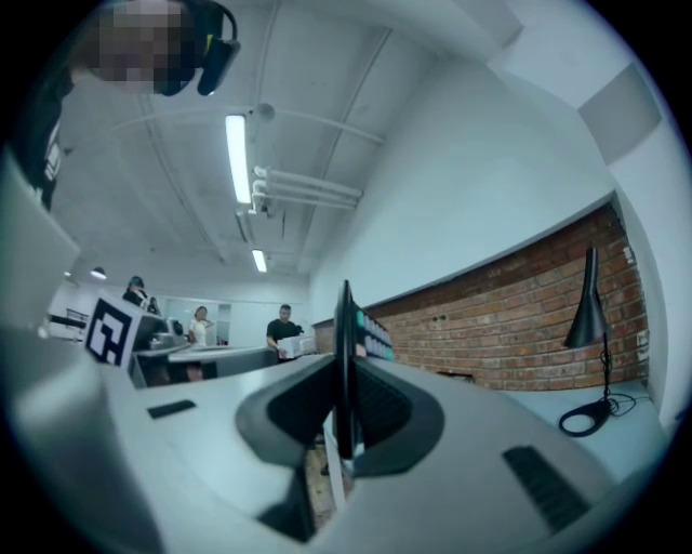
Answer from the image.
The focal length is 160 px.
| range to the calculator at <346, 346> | 0.100 m |
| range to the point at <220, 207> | 2.396 m |
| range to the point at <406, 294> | 1.221 m |
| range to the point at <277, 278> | 4.779 m |
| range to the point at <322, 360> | 0.098 m |
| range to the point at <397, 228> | 1.239 m |
